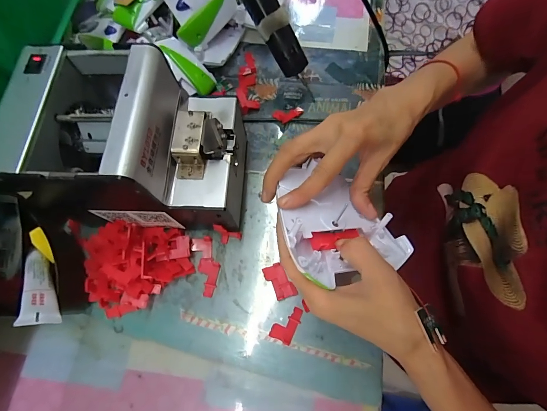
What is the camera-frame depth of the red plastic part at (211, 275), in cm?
32.5
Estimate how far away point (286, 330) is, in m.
0.303
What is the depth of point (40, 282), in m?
0.261
